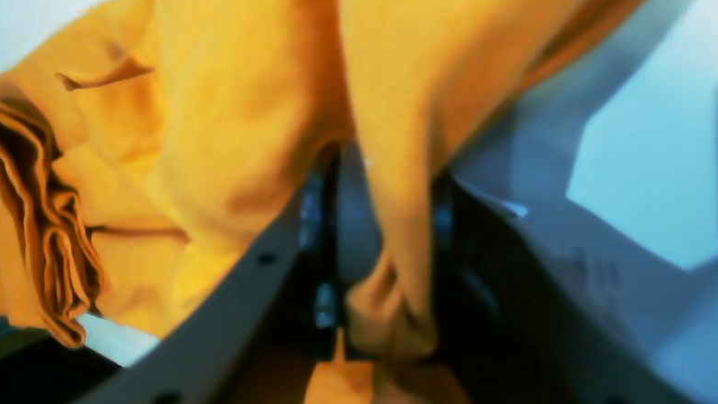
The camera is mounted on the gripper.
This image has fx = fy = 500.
### Tell me the distance from the viewpoint to the cloth near (389, 299). A rough figure will do. Reply in plain English.
The distance between the lens and the cloth near (389, 299) is 4 inches.

### Point (211, 365): more than 1 inch from the lens or not?
yes

### Point (367, 329) — depth? A rough figure will do. Reply in plain English.
In camera coordinates, point (367, 329) has a depth of 4 inches.

### Find the distance between point (373, 311) and the camera. A rough figure will do. Reply in plain English.
Measured from the camera, point (373, 311) is 4 inches away.

### From where this photo was taken, how far away is point (248, 282)? A rough figure will do. Reply in plain English.
The distance from the camera to point (248, 282) is 3 inches.

### Could you estimate how far point (493, 292) is from the camera? A rough figure will do. Reply in plain English.
The camera sees point (493, 292) at a depth of 3 inches.

